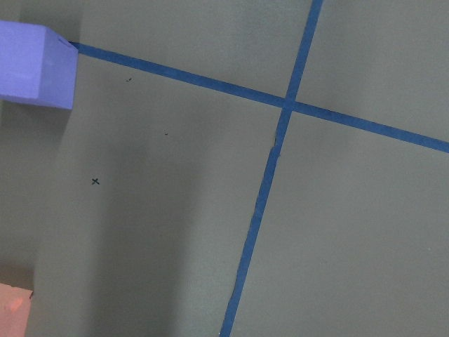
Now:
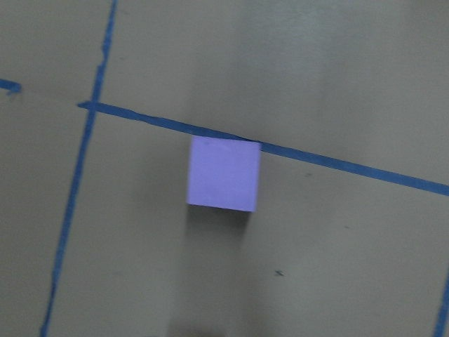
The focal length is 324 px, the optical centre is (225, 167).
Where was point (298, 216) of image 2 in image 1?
[139, 129]
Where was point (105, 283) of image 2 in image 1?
out of view
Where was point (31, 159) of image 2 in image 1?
out of view
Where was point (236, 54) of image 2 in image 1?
out of view
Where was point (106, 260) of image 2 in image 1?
out of view
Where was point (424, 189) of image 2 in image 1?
[265, 104]
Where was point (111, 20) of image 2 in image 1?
out of view
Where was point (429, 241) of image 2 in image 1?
[268, 156]
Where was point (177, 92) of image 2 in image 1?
out of view
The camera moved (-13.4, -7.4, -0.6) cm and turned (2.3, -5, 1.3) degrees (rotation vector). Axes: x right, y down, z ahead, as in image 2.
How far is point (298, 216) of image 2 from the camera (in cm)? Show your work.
Same point in image 1: (139, 129)
Lens distortion: small
Without the rotation = (139, 129) rotated by (-2.3, 5, -1.3) degrees = (168, 144)
Disparity in x = 168 − 298 = -130 px
Pixels from centre = 168 − 225 = -57 px
Depth = (focal length × move right − pixels from centre × move ahead) ÷ disparity = (324 × (-13.4) − (-57) × (-0.6)) ÷ (-130) = (-4341.6 − 34.2) ÷ (-130) = -4375.8 ÷ (-130) = 33.7 cm
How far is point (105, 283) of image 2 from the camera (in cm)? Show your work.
Same point in image 1: out of view, so can't triangulate
Depth ≈ 35.2 cm
